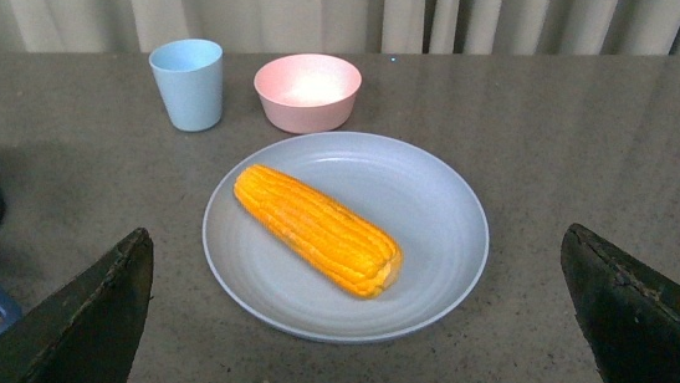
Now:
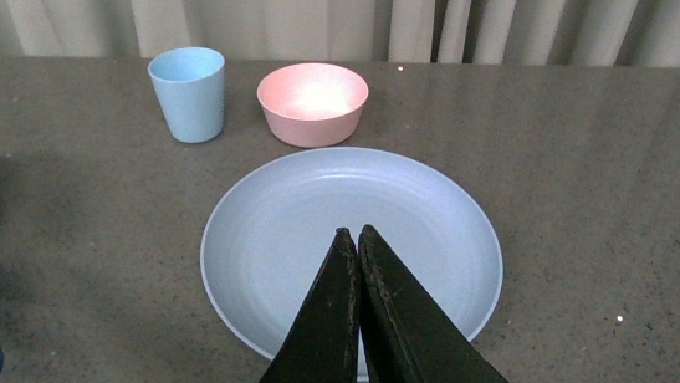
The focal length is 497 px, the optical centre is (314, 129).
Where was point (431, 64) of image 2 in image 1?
[423, 54]
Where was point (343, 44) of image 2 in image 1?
[337, 36]
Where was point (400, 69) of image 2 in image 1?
[393, 59]
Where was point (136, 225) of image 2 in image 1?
[139, 208]
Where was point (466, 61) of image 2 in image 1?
[457, 52]
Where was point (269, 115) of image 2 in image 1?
[265, 102]
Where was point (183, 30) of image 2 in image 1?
[182, 25]
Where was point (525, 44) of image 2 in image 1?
[513, 34]
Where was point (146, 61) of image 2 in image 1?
[146, 55]
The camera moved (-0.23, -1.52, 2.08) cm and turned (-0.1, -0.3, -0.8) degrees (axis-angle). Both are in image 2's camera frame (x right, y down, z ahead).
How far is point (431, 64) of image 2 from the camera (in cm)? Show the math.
Same point in image 1: (423, 54)
Lens distortion: small
With the camera's turn undone = (423, 54) rotated by (0.1, 0.3, 0.8) degrees = (427, 55)
Parallax in y = 55 - 64 = -9 px, too small to triangulate
Estimated depth ~ 70.9 cm
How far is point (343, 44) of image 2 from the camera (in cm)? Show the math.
Same point in image 1: (337, 36)
Lens distortion: small
With the camera's turn undone = (337, 36) rotated by (0.1, 0.3, 0.8) degrees = (341, 35)
Parallax in y = 35 - 44 = -9 px, too small to triangulate
Estimated depth ~ 69.9 cm
